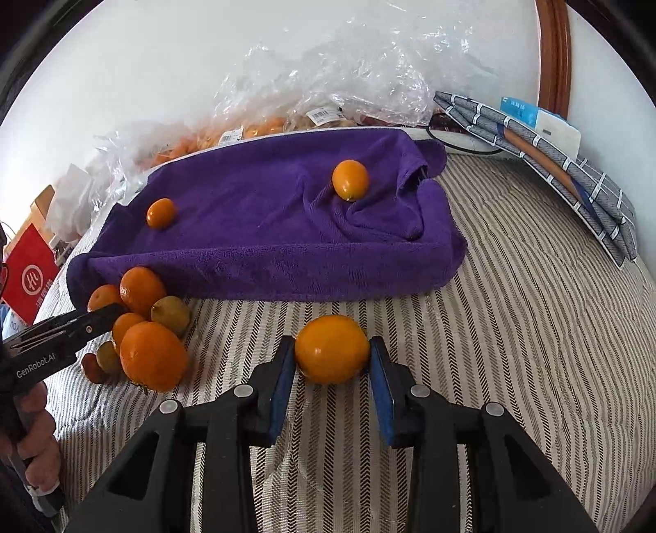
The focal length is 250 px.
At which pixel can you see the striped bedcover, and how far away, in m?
[513,328], 0.121 m

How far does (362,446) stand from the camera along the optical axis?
0.313ft

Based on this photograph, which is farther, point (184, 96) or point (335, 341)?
point (184, 96)

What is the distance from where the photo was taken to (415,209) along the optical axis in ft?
0.538

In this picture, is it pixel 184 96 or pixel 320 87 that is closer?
pixel 320 87

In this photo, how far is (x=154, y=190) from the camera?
0.854ft

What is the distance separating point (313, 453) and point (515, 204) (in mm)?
269

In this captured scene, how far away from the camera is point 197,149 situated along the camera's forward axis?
370mm

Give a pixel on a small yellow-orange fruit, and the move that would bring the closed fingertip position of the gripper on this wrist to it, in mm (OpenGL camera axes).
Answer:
(332, 349), offset (-1, 8, 28)

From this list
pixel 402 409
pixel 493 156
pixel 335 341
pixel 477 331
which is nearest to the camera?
pixel 402 409

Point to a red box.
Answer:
(29, 275)

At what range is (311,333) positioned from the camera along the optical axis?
10.8cm

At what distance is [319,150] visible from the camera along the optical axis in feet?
0.873

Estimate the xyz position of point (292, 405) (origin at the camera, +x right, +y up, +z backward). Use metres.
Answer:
(-0.020, -0.062, -0.113)

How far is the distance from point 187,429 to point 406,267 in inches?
4.73

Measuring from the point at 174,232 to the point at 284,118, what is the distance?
0.851 feet

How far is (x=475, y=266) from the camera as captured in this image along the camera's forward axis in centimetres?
15.5

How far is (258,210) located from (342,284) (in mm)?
124

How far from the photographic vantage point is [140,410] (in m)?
0.108

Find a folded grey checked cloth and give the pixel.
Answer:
(554, 164)

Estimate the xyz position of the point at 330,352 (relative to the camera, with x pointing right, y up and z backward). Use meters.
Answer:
(-0.001, -0.030, -0.101)
